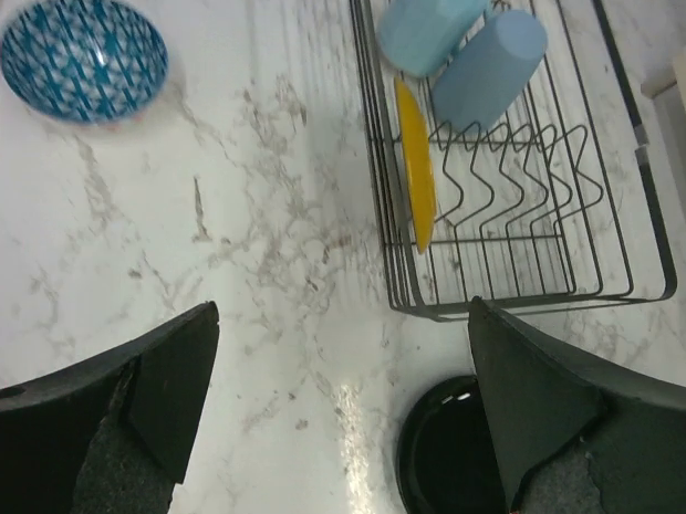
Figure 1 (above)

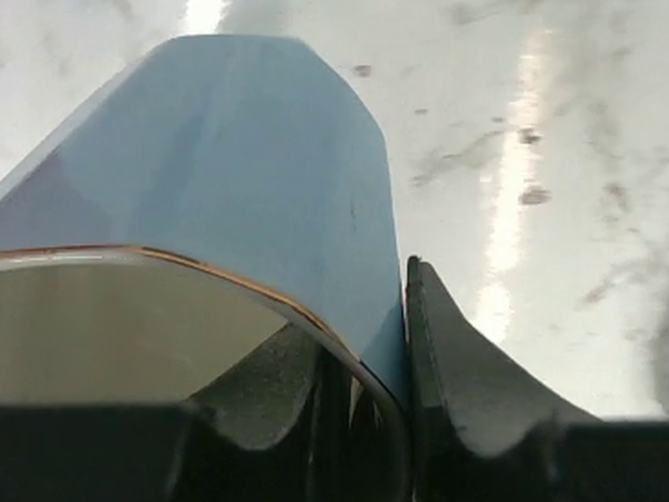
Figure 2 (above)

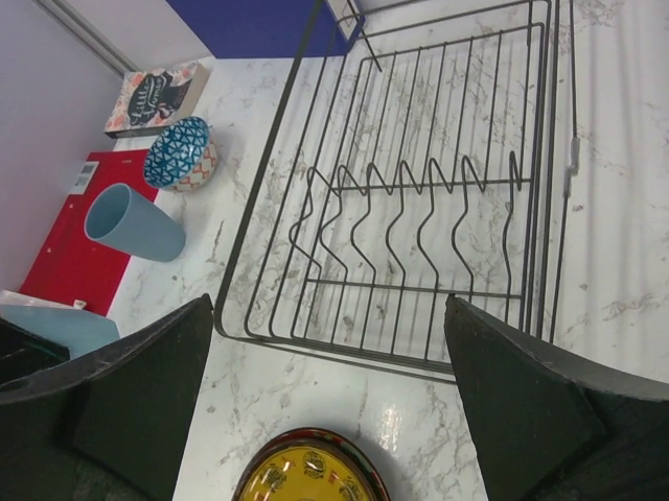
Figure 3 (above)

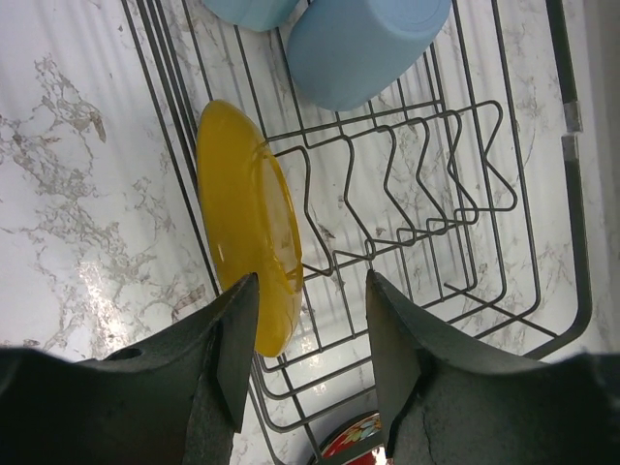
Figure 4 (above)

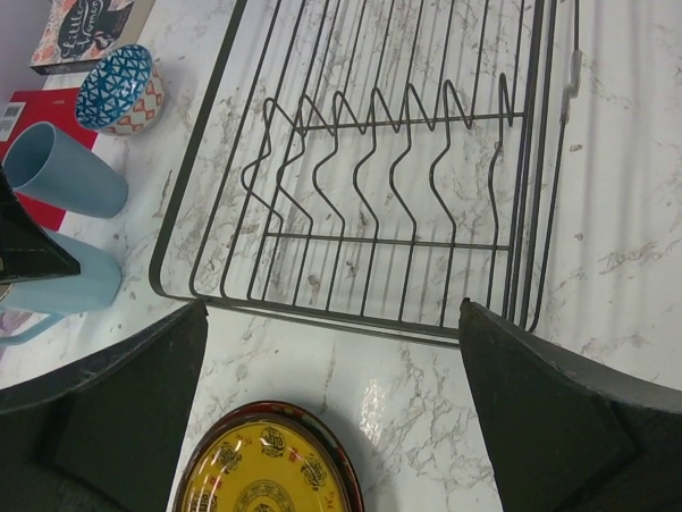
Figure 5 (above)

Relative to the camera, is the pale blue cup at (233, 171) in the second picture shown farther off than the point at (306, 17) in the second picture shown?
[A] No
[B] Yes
[A]
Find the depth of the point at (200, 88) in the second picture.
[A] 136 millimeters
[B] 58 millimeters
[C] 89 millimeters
[A]
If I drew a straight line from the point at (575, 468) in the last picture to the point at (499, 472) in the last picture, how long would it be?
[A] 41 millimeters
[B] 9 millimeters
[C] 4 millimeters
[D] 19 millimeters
[A]
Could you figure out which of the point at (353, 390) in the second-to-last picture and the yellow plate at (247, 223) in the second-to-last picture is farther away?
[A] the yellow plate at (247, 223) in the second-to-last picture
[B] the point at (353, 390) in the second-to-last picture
[B]
